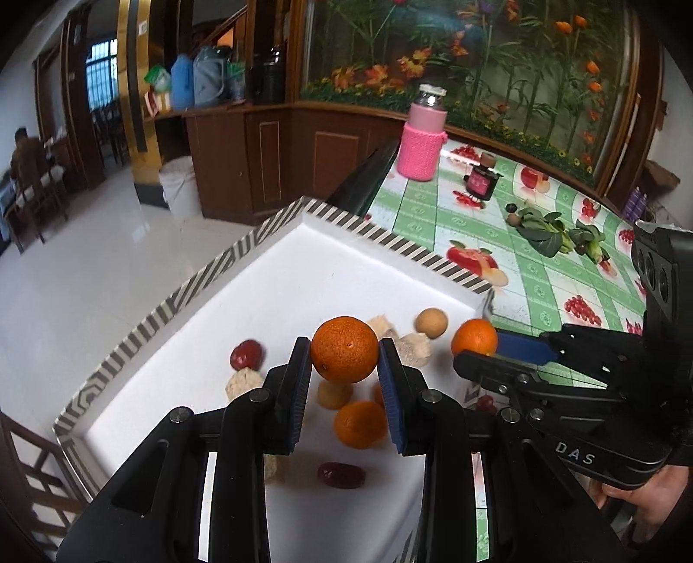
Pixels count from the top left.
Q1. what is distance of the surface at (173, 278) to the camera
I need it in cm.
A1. 121.3

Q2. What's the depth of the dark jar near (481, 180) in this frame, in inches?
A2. 17.2

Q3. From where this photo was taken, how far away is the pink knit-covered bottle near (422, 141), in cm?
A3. 41.1

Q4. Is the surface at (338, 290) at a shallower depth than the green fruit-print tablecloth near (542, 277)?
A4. yep

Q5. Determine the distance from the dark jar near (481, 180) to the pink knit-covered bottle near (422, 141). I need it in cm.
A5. 13.7

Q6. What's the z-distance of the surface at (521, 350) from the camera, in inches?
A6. 5.7

